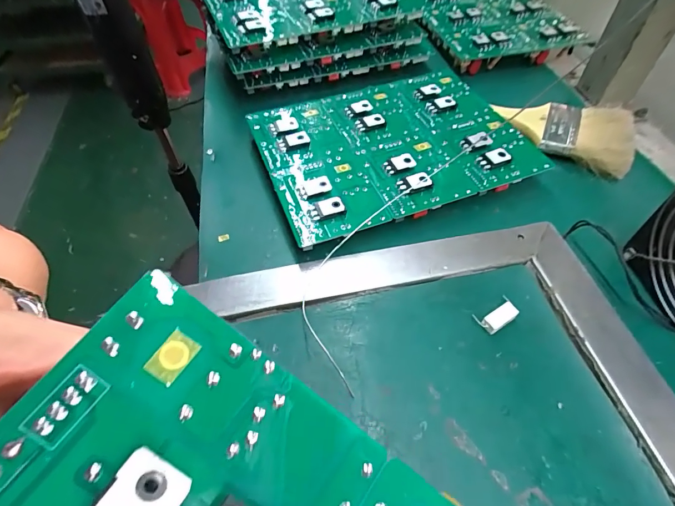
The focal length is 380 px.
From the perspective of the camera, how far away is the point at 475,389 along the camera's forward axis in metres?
0.225

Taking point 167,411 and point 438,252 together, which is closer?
point 167,411

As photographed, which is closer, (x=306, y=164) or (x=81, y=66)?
(x=306, y=164)

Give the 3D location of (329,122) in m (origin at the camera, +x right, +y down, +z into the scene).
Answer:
(-0.007, -0.121, 0.347)

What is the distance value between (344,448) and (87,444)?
2.45 inches

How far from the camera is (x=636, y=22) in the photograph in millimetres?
335

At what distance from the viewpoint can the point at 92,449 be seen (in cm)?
8.6

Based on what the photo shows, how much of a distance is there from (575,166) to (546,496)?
270mm

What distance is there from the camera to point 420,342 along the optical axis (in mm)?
244

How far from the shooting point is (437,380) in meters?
0.228

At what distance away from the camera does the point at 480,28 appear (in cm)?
47.4

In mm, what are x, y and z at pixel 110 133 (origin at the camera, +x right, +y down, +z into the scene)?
(-964, -507, 1597)

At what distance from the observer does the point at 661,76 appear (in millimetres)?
372

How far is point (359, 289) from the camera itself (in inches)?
10.33

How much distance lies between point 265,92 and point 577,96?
1.111 feet

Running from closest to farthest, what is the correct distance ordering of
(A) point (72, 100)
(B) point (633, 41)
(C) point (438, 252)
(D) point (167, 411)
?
(D) point (167, 411), (C) point (438, 252), (B) point (633, 41), (A) point (72, 100)

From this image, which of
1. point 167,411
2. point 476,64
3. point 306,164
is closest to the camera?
point 167,411

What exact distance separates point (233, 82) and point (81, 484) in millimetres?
403

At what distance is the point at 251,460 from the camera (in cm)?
9.5

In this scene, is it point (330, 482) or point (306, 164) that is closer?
point (330, 482)

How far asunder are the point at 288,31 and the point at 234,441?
1.251 ft

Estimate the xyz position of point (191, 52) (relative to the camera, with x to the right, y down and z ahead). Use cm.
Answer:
(-81.1, -111.2, 208.6)

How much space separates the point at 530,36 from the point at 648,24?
0.130 metres
